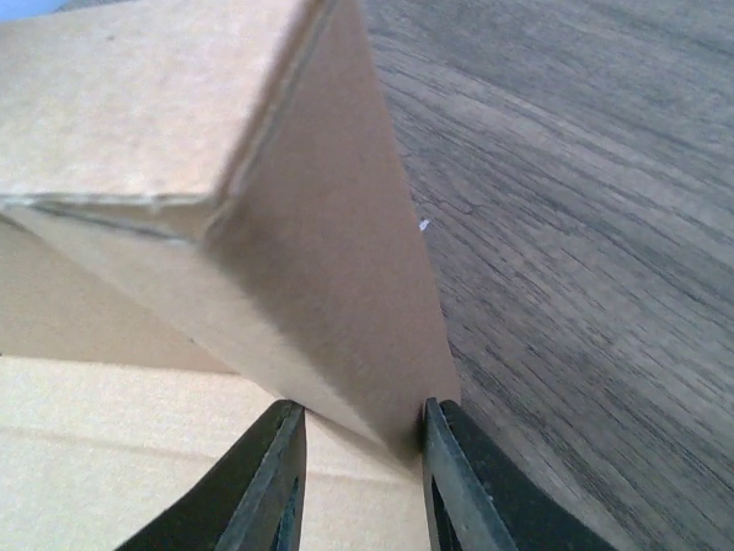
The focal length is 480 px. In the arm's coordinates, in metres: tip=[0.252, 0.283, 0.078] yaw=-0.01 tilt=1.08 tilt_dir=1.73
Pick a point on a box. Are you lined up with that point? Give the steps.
Box: at (194, 249)
Spot straight below the gripper: (363, 429)
Error right in the image ≈ 0.007 m (measured parallel to the ground, though from here the point appears left of the landing spot)
Error up in the image ≈ -0.004 m
Image right, in the arm's axes = (cos(yaw), sin(yaw)) = (cos(-0.01), sin(-0.01)) = (1.000, -0.010)
Image up, in the arm's axes = (-sin(yaw), cos(yaw)) = (0.010, 1.000)
Move = error right × image right + error up × image up = 0.007 × (1.000, -0.010) + (-0.004) × (0.010, 1.000) = (0.007, -0.004) m
Goal = tip + move = (0.252, 0.283) + (0.007, -0.004) = (0.259, 0.279) m
Distance to move = √(0.007² + (-0.004)²) = 0.008 m
Lined up (within 0.02 m)? 0.008 < 0.02, so yes
